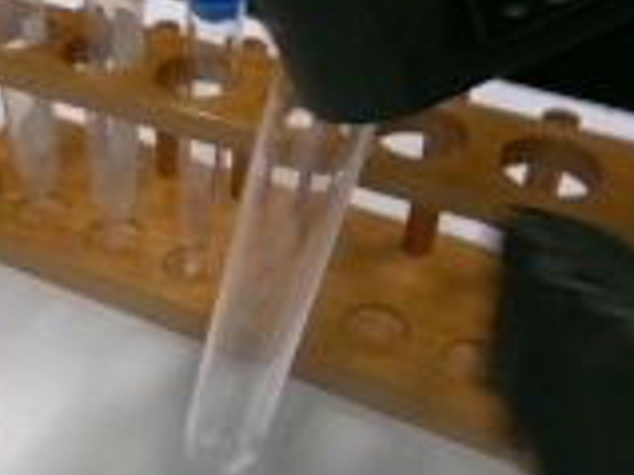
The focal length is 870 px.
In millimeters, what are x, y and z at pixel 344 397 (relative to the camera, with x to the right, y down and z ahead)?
(7, 47, 261)

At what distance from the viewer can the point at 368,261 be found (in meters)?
0.28

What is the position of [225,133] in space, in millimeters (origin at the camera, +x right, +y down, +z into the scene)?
(-23, -26, 217)

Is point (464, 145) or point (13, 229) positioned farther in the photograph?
point (13, 229)

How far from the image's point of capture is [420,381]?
25.0 cm

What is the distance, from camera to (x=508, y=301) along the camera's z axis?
9.7 cm

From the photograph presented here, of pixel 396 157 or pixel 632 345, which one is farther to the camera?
pixel 396 157

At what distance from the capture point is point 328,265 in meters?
0.28

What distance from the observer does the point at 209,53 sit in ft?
0.71

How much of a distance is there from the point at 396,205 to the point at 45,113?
5.27 inches

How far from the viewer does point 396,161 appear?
0.21 meters

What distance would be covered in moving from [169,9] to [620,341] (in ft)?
1.25

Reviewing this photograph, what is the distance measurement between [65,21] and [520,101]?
0.692 feet

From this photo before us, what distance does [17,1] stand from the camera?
224 mm

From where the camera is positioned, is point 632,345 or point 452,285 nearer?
point 632,345

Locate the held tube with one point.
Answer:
(273, 277)

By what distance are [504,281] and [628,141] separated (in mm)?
134

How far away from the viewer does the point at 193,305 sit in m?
0.26
